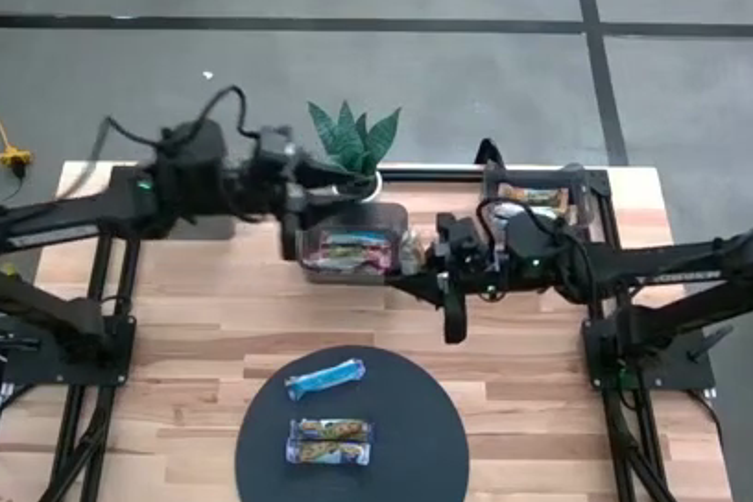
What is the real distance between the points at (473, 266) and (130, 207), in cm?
40.8
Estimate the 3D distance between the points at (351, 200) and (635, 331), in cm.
50.0
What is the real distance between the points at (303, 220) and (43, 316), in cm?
42.1
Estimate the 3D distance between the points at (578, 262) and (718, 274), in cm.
15.3
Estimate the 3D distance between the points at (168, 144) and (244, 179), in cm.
10.1
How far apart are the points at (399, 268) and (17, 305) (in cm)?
51.1
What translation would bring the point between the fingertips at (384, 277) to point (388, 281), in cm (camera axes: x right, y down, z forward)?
0.4, 0.5, -0.9
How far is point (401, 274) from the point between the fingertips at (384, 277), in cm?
2.3
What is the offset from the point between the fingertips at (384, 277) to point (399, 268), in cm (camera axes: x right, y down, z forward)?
1.9, -1.2, -0.3
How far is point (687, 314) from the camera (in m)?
0.826
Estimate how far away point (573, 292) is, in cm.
72.0
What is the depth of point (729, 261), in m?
0.673
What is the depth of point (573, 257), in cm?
74.1
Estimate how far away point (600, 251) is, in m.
0.734
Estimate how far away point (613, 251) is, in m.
0.730
